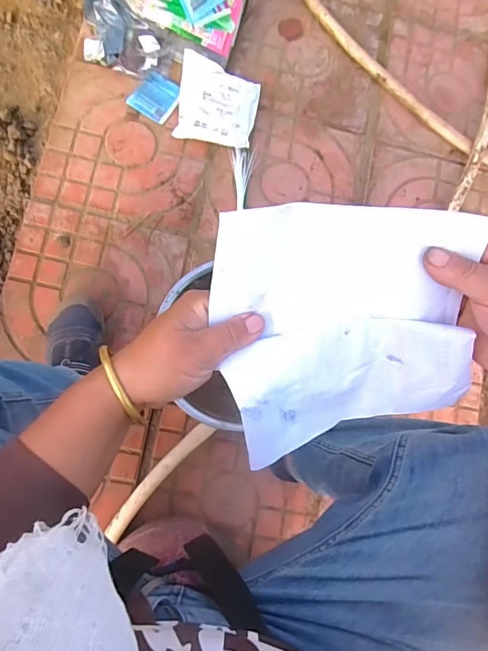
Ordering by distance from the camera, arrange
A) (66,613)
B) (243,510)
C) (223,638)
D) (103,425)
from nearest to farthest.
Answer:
(66,613) → (223,638) → (103,425) → (243,510)

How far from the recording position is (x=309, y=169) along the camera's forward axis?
0.855m

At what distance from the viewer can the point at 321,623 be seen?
380 mm

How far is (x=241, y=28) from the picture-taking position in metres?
0.897

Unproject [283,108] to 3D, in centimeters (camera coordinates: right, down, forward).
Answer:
(7.9, -43.3, 86.4)

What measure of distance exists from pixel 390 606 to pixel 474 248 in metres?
0.296

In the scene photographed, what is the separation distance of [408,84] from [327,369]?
83.8 cm

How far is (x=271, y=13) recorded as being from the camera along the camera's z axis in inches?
35.66

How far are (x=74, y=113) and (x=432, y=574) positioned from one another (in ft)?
2.939

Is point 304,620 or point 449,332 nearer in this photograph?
point 449,332

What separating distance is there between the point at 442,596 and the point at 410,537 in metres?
0.046

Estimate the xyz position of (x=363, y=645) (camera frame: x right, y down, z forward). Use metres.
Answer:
(0.100, 0.268, 0.362)

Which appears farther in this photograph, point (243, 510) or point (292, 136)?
point (292, 136)

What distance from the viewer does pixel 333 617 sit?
377 mm

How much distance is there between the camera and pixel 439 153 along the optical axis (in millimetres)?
887

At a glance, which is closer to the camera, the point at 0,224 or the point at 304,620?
the point at 304,620

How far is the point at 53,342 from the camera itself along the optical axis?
69.7 centimetres

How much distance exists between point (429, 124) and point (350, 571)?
33.48 inches

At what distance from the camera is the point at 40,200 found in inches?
30.55

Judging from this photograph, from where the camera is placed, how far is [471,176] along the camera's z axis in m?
0.839

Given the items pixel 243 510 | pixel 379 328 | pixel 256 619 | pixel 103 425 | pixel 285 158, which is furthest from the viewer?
pixel 285 158

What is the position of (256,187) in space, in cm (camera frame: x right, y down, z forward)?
(2.3, -26.5, 83.0)

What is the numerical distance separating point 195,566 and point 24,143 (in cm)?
75.7
